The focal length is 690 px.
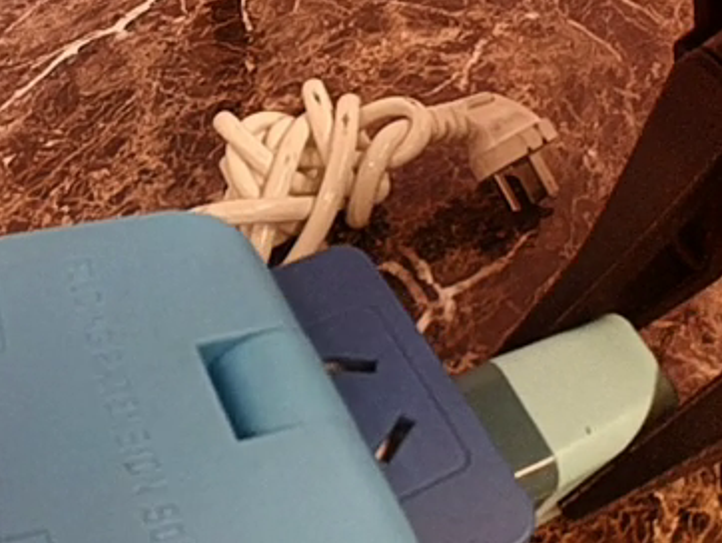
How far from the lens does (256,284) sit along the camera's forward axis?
0.09 m

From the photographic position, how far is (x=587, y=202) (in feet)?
0.83

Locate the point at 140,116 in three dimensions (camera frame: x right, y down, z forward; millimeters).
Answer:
(-99, -71, 296)

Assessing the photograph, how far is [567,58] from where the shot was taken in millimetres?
317

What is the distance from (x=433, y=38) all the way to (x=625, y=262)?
234 millimetres

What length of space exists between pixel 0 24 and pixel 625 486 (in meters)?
0.42

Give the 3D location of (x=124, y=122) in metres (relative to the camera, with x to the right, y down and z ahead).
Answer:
(-0.106, -0.069, 0.294)

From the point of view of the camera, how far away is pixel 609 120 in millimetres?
286

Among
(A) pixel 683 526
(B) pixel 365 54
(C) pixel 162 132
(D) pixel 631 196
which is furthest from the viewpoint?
(B) pixel 365 54

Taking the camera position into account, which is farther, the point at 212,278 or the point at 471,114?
the point at 471,114

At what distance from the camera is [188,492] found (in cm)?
6.7

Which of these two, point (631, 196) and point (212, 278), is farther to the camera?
point (631, 196)

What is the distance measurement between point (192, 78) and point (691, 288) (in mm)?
246

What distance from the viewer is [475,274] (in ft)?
0.76

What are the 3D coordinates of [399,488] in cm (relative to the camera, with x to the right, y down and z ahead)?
(0.6, 2.9, 9.0)

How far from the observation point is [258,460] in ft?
0.24

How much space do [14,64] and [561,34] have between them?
0.973 feet

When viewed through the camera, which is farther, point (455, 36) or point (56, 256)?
point (455, 36)

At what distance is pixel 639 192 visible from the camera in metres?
0.12

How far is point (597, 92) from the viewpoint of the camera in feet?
0.98

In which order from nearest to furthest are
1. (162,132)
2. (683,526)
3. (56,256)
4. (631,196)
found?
(56,256)
(631,196)
(683,526)
(162,132)

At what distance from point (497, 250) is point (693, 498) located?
10.7 centimetres
